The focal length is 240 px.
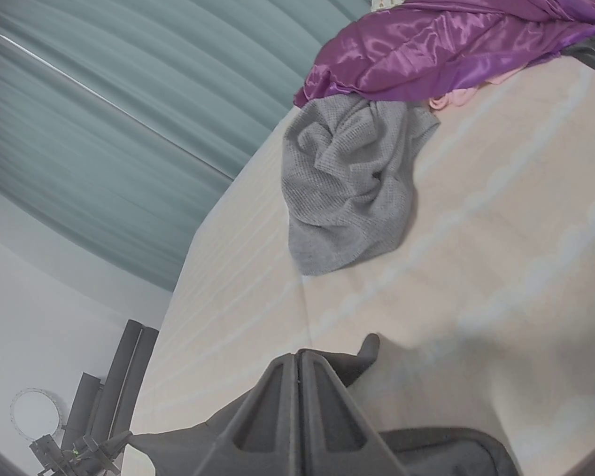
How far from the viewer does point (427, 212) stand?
0.654ft

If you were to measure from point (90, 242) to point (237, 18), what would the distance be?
2372 mm

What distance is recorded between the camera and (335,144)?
0.206m

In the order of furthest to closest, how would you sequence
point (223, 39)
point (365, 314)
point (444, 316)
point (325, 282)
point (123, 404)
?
1. point (123, 404)
2. point (223, 39)
3. point (325, 282)
4. point (365, 314)
5. point (444, 316)

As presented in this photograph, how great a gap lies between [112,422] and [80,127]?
2.284 meters

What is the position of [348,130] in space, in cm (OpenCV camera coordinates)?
(4.7, -9.8, 20.9)

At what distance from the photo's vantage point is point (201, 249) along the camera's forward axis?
1.051 metres

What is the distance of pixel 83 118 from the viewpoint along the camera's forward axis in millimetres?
1236

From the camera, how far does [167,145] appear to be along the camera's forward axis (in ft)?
4.798

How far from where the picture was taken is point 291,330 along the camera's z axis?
272mm

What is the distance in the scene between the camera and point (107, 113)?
1.254 m

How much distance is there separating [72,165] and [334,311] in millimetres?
2293

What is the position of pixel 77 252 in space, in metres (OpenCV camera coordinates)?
(-2.202, 0.153, 1.899)

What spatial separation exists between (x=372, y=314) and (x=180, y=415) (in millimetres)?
467

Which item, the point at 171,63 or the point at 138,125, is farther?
the point at 138,125

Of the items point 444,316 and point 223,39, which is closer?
point 444,316

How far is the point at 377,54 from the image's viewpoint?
0.728 feet

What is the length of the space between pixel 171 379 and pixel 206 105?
1424 mm

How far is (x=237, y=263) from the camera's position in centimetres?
53.5

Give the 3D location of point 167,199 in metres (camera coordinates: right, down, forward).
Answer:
(-1.027, -0.297, 1.762)

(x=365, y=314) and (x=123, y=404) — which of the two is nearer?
(x=365, y=314)

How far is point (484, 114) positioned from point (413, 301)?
0.194 meters

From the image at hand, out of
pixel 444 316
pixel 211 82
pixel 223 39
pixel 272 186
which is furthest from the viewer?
pixel 211 82
